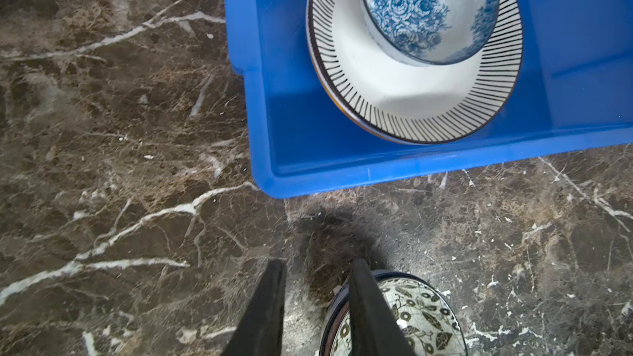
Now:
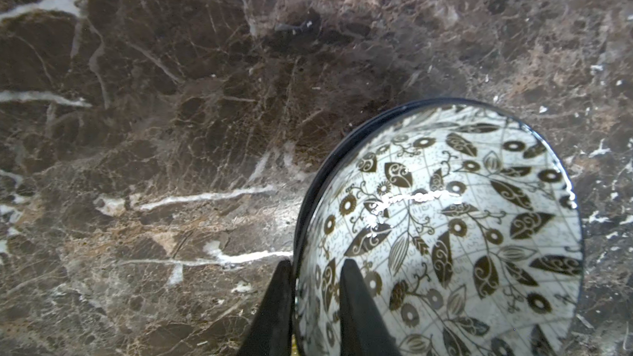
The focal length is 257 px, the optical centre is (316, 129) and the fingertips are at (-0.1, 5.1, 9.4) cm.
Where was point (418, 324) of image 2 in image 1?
out of view
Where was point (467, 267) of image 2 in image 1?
out of view
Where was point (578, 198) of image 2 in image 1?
[488, 317]
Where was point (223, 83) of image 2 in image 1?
[269, 249]
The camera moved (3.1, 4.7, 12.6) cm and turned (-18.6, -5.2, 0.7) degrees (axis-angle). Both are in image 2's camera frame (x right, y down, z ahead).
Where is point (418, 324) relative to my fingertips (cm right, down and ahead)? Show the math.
Match in image 1: out of view, so can't triangulate
Depth by eye ≈ 12.6 cm
Right of the camera ≈ 5.0 cm
Down from the camera ≈ 9.0 cm
From the fingertips = (right, down, depth) − fingertips = (5.0, 9.0, 12.6) − (-0.1, 5.1, 9.4) = (5.1, 3.9, 3.2) cm
Between the fingers? no
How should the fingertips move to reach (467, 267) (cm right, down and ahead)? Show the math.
Match in image 1: out of view, so can't triangulate
Depth by eye ≈ 13.1 cm
Right of the camera ≈ 7.8 cm
Down from the camera ≈ 6.6 cm
From the fingertips = (right, down, depth) − fingertips = (7.8, 6.6, 13.1) − (-0.1, 5.1, 9.4) = (7.9, 1.5, 3.7) cm
Between the fingers? no
